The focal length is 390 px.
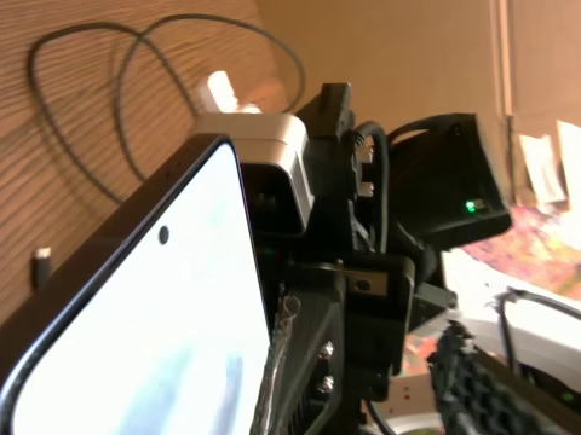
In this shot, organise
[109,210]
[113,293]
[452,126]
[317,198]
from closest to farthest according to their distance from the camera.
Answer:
[113,293]
[317,198]
[452,126]
[109,210]

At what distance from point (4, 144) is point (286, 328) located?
10.51 inches

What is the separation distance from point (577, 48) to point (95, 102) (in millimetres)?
820

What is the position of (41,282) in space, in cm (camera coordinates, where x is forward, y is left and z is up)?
(28.8, 18.8, -4.9)

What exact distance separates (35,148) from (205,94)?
277 millimetres

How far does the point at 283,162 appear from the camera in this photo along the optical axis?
0.119m

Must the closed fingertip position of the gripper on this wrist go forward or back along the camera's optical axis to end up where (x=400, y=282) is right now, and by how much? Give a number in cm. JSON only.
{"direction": "forward", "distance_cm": 6.6}

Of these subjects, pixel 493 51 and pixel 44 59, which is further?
pixel 493 51

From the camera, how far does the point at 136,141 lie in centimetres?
41.1

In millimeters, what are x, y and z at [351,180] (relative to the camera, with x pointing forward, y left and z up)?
(140, -21, 13)

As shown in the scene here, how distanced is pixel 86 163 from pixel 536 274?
1.050 meters

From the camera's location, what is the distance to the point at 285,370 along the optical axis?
13.1cm

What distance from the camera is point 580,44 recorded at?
0.725m

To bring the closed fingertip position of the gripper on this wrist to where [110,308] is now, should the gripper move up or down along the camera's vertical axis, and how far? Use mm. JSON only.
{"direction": "up", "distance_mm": 21}

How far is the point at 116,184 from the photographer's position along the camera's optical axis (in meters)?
0.377

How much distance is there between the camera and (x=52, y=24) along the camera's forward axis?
33.3 cm

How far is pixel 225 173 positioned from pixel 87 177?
0.302 m

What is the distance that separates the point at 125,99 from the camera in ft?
1.328

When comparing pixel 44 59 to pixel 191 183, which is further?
pixel 44 59

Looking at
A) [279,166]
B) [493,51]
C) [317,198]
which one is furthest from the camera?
[493,51]

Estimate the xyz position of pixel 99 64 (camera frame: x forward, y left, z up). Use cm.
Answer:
(37.7, 18.8, 15.0)

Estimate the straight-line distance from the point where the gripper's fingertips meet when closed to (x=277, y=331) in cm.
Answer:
4.5

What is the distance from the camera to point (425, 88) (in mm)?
815

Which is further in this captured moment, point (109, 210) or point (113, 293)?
point (109, 210)

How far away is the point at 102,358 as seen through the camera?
5.5 cm

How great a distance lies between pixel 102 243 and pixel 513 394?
0.071 meters

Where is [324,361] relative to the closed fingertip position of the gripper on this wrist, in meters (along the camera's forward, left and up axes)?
(0.054, -0.017, -0.021)
